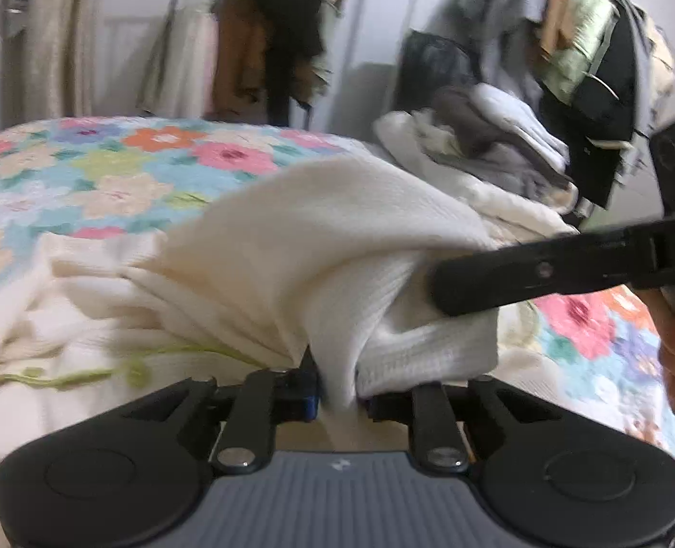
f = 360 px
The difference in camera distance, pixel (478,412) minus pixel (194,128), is -636 millimetres.
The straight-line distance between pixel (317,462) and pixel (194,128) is 817 millimetres.
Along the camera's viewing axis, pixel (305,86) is 1035 millimetres out.
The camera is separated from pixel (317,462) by 60 millimetres.
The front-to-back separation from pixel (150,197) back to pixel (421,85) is 693 millimetres.
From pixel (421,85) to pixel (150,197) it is 1037 millimetres.
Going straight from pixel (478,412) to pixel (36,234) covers 433 millimetres.
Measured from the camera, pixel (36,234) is 290 millimetres away.
